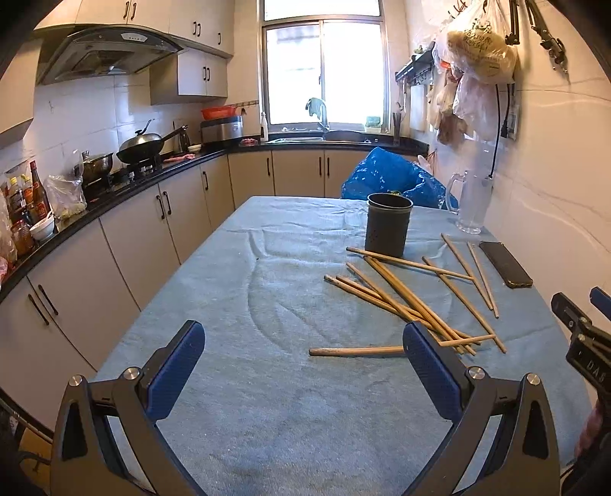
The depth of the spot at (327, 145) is 144 cm.
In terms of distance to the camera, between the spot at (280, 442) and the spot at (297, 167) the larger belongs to the spot at (297, 167).
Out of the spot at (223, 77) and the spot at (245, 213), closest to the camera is the spot at (245, 213).
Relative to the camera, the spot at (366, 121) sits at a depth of 177 cm.
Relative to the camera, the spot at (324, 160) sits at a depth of 150 cm.
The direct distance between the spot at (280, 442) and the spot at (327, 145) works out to 157 cm.
